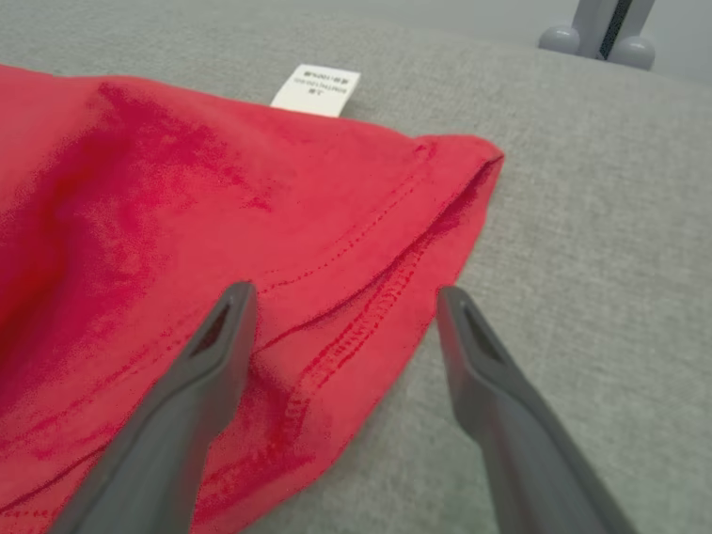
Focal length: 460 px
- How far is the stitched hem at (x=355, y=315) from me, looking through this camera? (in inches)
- 4.6 in
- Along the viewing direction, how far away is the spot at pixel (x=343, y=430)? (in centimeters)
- 9.8 cm
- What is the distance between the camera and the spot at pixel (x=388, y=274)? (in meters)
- 0.128 m
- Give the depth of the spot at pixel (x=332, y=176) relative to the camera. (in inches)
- 5.8 in
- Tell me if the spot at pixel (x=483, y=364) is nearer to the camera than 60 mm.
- no
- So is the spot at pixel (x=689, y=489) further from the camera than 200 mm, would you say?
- no
